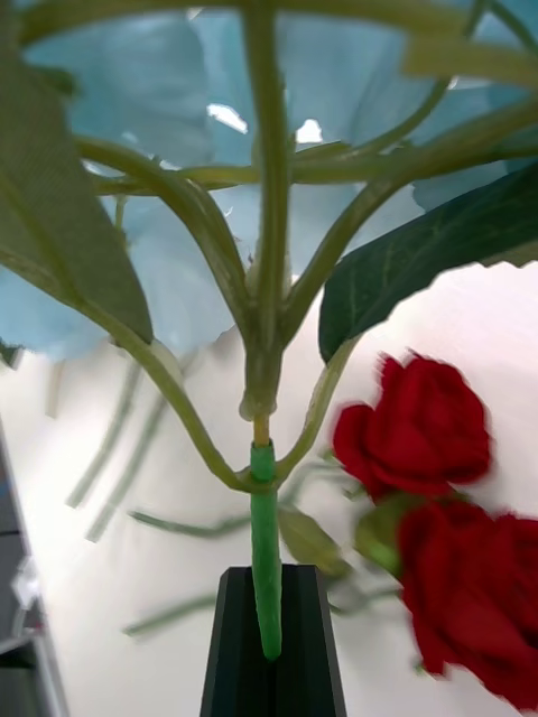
**Question:** Please determine how far apart the point at 418,439 and the point at 379,515 are.
[a] 2.4 inches
[b] 1.2 inches
**Answer:** [a] 2.4 inches

**Question:** Please determine how far apart the point at 342,657 and the point at 474,413 are.
[a] 65.5 inches
[b] 14.2 inches
[c] 30.5 inches
[d] 6.6 inches
**Answer:** [d] 6.6 inches

**Question:** Please determine how far apart the point at 401,456 and the point at 84,601 are.
[a] 9.3 inches
[b] 13.0 inches
**Answer:** [b] 13.0 inches

**Question:** Could you estimate how far the point at 66,496 is from the camera?
[a] 18.0 inches
[b] 9.5 inches
**Answer:** [a] 18.0 inches

**Question:** What's the distance from my viewpoint to the point at 474,413?
[a] 4.8 inches
[b] 9.8 inches
**Answer:** [b] 9.8 inches

**Question:** Work out which of the point at 379,515 and the point at 84,601 is closer to the camera.
[a] the point at 84,601
[b] the point at 379,515
**Answer:** [b] the point at 379,515

**Question:** Given the point at 342,657 and the point at 418,439, return the one farther from the camera.
[a] the point at 418,439
[b] the point at 342,657
**Answer:** [b] the point at 342,657

**Question:** What's the distance from my viewpoint to the point at 401,456?
[a] 9.2 inches
[b] 17.4 inches
**Answer:** [a] 9.2 inches

